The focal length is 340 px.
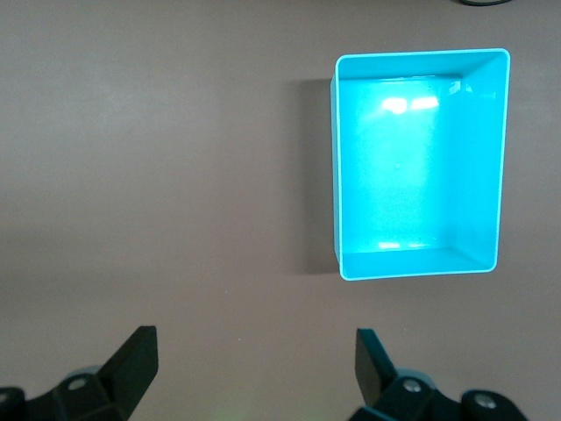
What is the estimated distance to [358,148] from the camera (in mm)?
584

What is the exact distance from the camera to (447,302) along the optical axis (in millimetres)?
637

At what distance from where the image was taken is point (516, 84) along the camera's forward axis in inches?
22.49

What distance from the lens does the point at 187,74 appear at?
0.55 meters

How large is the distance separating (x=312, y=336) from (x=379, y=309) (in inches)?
5.40

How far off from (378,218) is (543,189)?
30.2cm

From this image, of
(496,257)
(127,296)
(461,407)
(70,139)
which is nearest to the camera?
(461,407)

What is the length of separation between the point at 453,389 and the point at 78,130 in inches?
33.43

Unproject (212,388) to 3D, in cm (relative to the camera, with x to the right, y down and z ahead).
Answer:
(-13.6, 34.2, 65.5)

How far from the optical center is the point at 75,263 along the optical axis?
1.982ft

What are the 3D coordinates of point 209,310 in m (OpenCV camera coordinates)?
(-0.135, 0.183, 0.627)

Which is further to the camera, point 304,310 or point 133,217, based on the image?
point 304,310

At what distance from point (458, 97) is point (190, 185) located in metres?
0.48

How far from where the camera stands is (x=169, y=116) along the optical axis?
0.56 metres

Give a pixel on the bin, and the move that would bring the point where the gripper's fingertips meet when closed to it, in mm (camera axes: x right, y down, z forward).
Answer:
[335,174], offset (96, -120, 387)

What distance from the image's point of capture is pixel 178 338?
63.4 cm

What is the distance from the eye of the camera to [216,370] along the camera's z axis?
648 millimetres

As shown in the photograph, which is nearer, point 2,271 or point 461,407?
point 461,407
